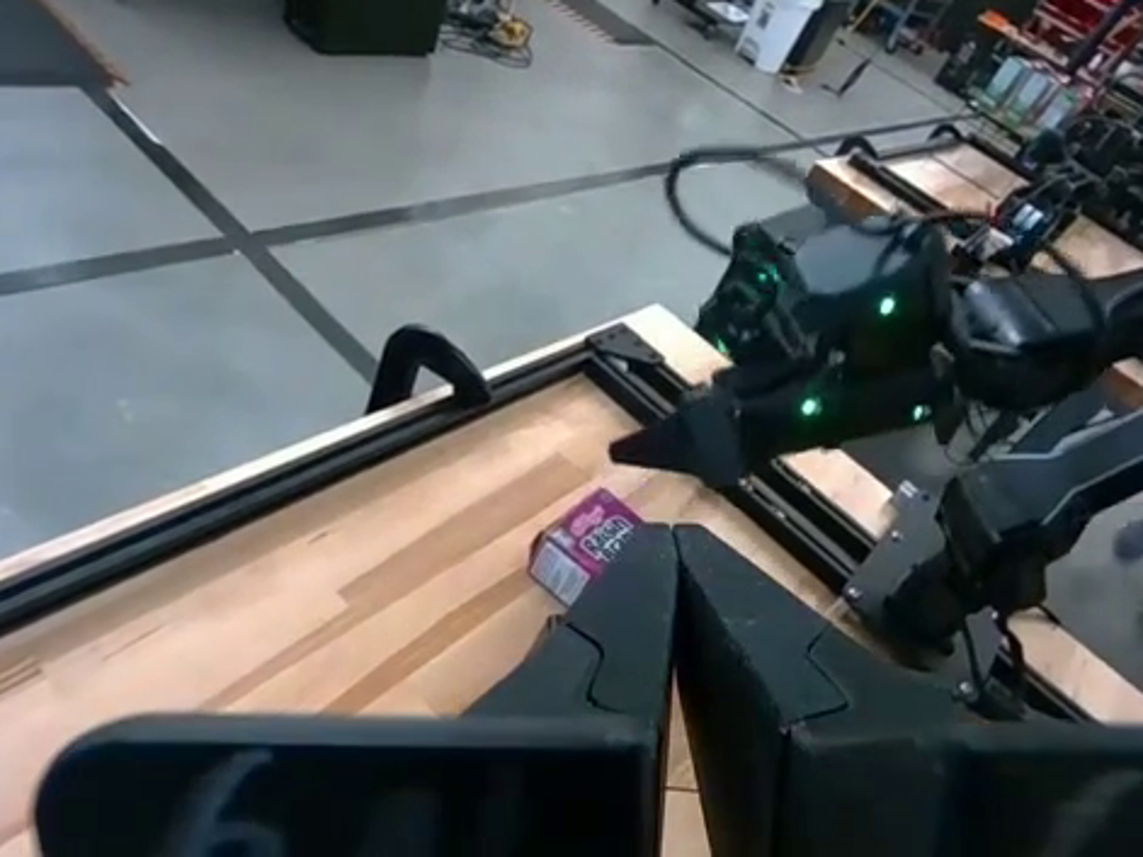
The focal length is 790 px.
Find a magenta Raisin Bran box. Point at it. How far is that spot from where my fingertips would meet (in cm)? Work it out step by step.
Where the fingertips would meet: pixel (679, 563), depth ≈ 11.0 cm
Magenta Raisin Bran box: pixel (578, 545), depth ≈ 54.0 cm
Forward = object depth − fingertip depth = 54.0 − 11.0 = 43.0 cm
Right of the fingertips ≈ -2.9 cm
Down from the fingertips ≈ 6.2 cm
Total distance = √(forward² + right² + down²) = √(43.0² + (-2.9)² + 6.2²) = 43.5 cm
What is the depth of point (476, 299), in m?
2.296
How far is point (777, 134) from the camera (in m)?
4.577
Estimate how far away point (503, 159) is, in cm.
303.8
